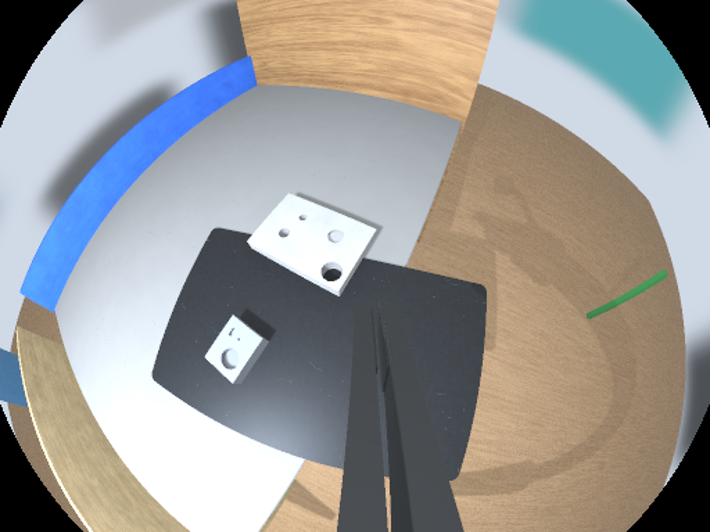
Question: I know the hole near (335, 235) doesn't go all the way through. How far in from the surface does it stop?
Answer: 0.007 m

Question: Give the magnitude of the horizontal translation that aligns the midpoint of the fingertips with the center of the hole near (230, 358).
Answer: 0.175 m

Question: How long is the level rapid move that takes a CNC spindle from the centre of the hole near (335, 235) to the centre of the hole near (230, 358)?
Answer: 0.236 m

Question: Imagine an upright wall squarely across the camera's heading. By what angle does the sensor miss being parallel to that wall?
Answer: 63°

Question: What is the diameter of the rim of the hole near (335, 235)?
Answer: 0.025 m

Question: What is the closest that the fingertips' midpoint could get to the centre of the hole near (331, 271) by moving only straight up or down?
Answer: 0.123 m

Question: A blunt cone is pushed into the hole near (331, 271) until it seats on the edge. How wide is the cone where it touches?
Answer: 0.031 m

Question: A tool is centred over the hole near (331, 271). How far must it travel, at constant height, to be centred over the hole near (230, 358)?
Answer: 0.188 m

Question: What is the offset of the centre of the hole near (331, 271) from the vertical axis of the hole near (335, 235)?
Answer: 0.060 m

